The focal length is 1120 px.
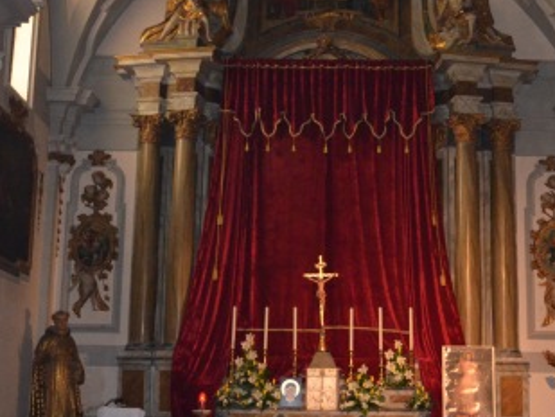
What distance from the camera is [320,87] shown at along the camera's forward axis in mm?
16007

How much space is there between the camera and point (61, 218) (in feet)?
52.2

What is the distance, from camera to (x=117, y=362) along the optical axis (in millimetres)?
15153

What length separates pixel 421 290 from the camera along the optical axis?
15.4 meters

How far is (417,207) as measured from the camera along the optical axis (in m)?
15.7

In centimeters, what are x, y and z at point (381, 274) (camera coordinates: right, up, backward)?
(145, -91, -1551)

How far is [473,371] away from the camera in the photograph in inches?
557

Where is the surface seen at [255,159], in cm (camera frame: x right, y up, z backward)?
(-31, 71, -1604)

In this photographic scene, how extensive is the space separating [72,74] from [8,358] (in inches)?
165

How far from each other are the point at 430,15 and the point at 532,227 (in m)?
3.47

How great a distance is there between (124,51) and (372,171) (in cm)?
407

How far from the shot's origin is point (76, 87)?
15685mm

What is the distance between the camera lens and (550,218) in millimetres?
15868

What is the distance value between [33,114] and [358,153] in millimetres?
4576

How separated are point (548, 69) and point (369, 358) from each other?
5059mm

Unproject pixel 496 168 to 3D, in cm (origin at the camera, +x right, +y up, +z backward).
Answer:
(313, 58, -1583)

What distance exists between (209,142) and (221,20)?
70.2 inches

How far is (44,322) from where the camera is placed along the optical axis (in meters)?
15.5
